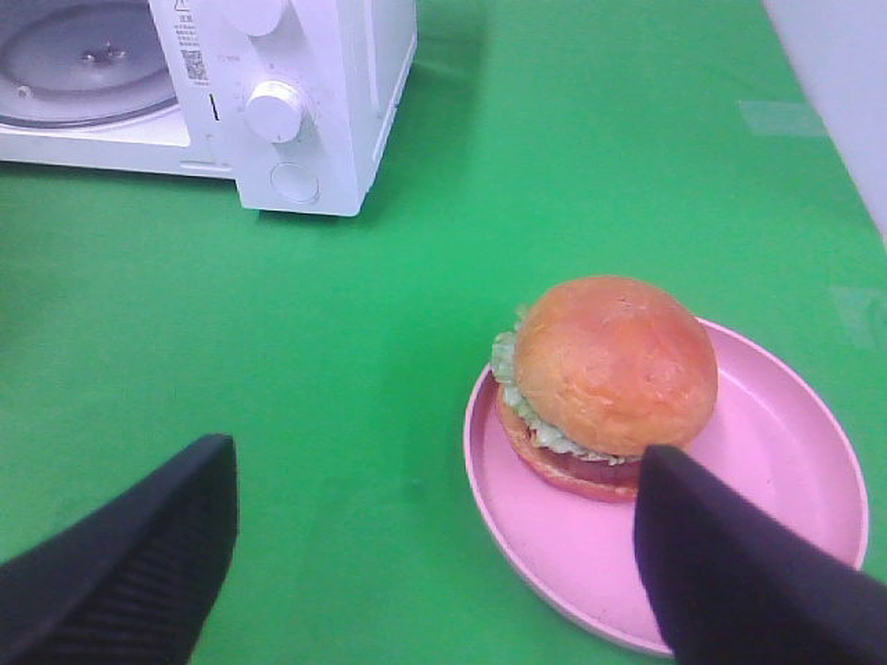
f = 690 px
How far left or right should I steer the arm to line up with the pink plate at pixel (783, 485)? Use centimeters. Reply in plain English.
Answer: Measured sideways from the fingers, the position of the pink plate at pixel (783, 485) is 18.2cm right.
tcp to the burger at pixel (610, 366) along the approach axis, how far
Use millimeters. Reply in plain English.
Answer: Moving straight along its axis, the tool tip reaches the level of the burger at pixel (610, 366) after 180mm.
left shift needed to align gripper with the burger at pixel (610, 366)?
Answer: no
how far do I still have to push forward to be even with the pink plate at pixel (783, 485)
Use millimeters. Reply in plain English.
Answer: In the gripper's forward direction, the gap from the tips to the pink plate at pixel (783, 485) measures 205mm.
